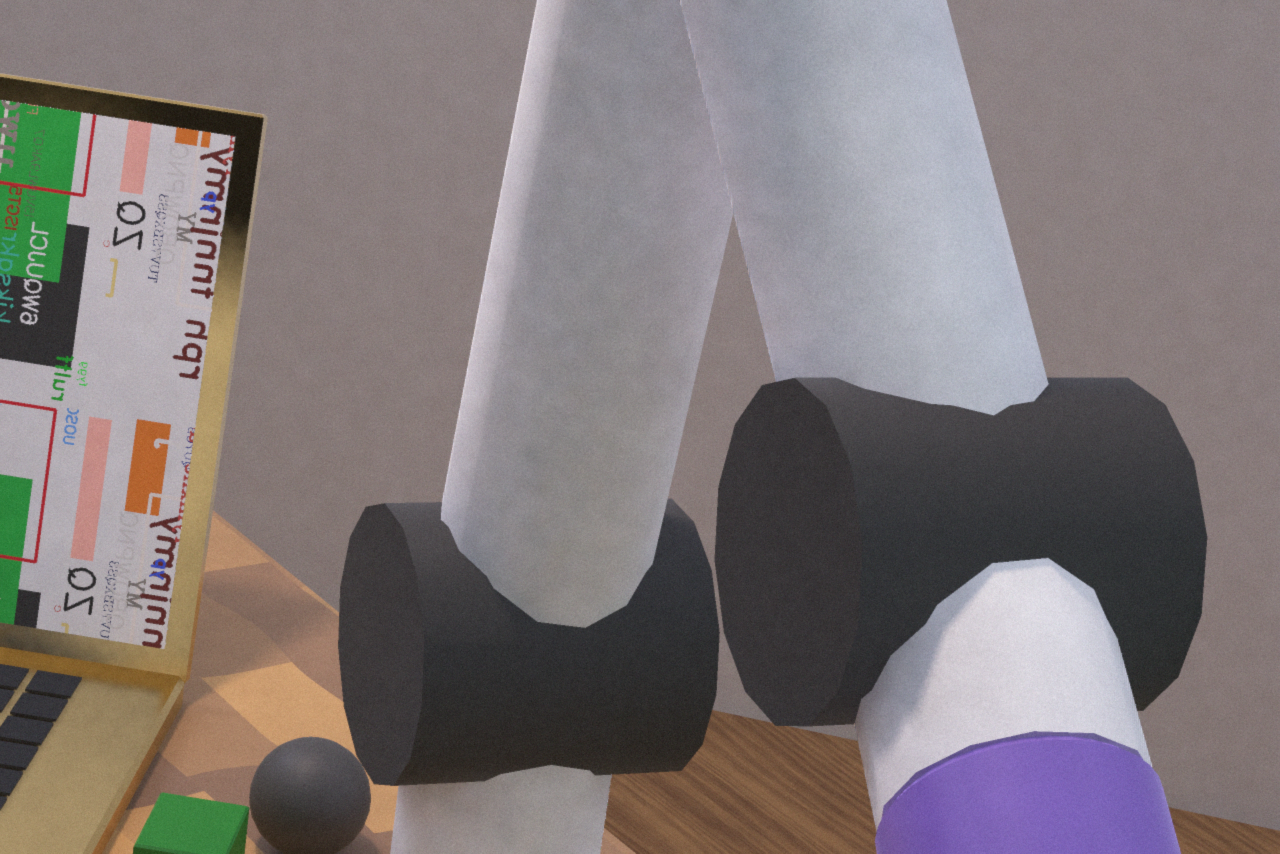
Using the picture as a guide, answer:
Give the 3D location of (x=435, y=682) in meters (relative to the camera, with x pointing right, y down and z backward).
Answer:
(-0.054, 0.068, -0.840)

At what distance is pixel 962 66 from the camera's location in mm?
732

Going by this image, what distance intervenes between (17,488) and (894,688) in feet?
1.725

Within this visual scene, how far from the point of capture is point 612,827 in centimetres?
303.5

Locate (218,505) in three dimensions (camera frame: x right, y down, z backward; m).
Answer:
(-0.446, 0.083, -3.352)

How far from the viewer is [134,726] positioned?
108.8 centimetres

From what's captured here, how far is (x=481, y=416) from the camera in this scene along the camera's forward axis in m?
0.834

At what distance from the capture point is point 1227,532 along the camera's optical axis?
3.135m

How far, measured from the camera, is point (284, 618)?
1216mm

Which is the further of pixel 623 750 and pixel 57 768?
pixel 57 768

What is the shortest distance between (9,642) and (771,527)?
0.492 meters

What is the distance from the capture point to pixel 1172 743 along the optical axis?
3.218m

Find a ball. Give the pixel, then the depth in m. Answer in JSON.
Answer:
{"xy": [310, 797], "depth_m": 1.020}

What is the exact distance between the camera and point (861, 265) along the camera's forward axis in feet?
2.313

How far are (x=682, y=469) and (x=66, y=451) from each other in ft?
6.967

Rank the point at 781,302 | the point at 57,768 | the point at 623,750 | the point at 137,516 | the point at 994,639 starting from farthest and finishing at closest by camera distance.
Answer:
the point at 137,516
the point at 57,768
the point at 623,750
the point at 781,302
the point at 994,639

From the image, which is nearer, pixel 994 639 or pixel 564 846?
pixel 994 639

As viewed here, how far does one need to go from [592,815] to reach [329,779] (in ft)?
0.519
